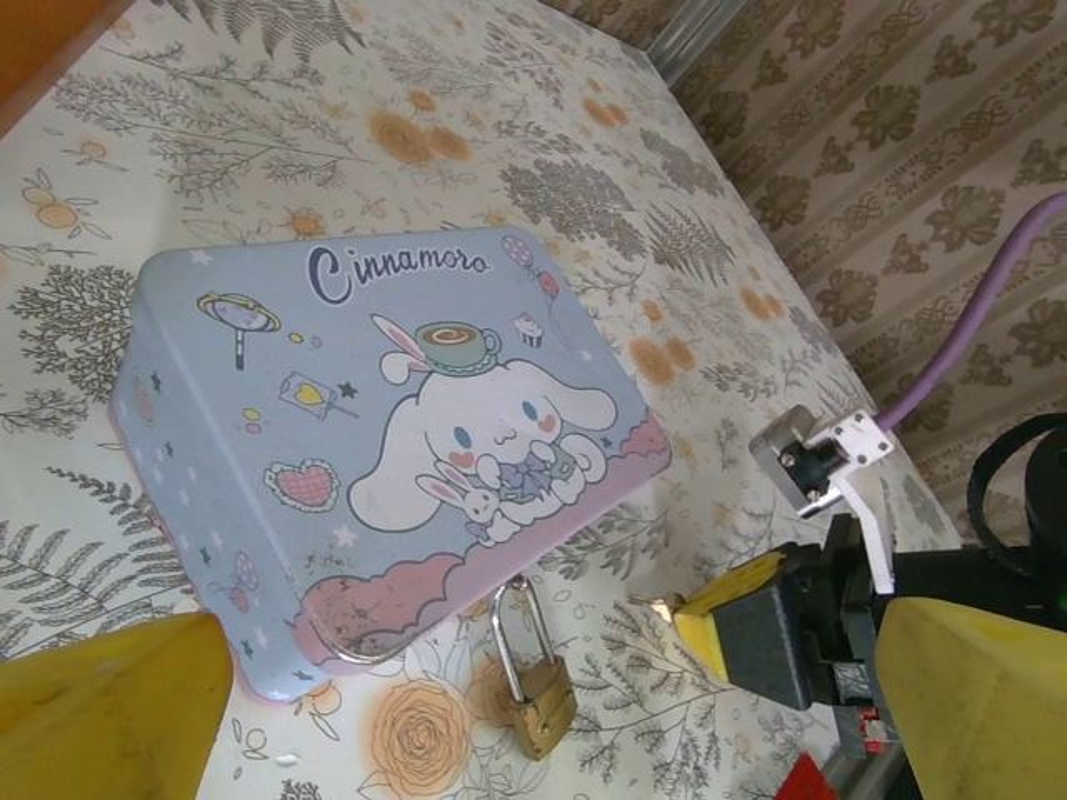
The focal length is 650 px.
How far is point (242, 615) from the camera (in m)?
0.186
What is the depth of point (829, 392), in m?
0.615
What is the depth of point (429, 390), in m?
0.214
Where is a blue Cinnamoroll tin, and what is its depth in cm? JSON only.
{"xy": [400, 432], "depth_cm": 19.9}
